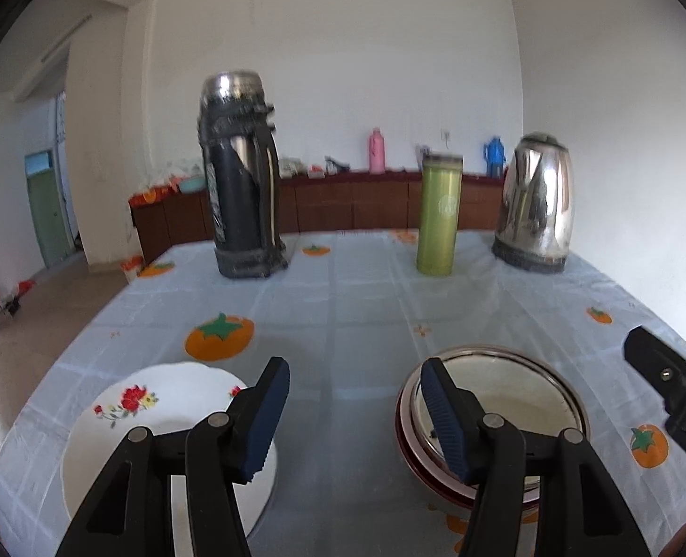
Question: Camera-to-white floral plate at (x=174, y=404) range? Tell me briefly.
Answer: 19.9 cm.

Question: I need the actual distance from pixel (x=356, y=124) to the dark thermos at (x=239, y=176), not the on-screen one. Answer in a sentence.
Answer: The distance is about 212.6 cm.

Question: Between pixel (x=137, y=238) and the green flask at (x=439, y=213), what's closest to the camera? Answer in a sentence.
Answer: That would be the green flask at (x=439, y=213).

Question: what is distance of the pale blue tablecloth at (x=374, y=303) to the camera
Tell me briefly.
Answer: Close to 37.0 cm.

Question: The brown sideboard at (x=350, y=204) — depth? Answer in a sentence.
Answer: The camera is 210.2 cm from the brown sideboard at (x=350, y=204).

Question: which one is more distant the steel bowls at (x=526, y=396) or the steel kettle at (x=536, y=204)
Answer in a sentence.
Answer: The steel kettle is the more distant one.

